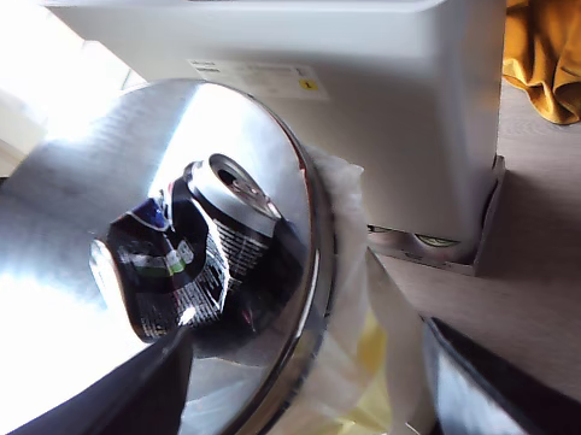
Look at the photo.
Q: Distance of the can @ (x=197, y=244) from the lens?
A: 12.1 in
Q: Depth to the point at (x=105, y=166), please.
A: 16.2 in
Q: Tell me which of the point at (x=169, y=146) and the point at (x=447, y=347) sits nearer to the lens.
A: the point at (x=447, y=347)
Q: In terms of distance from the camera, does the point at (x=206, y=50) exceed the point at (x=42, y=131)?
A: no
Q: Which of the point at (x=53, y=164) and the point at (x=424, y=381) is at the greater distance from the camera?
A: the point at (x=424, y=381)
Q: How much distance lies between the point at (x=42, y=131) and the can @ (x=197, y=244), point to point?
A: 17.3 in
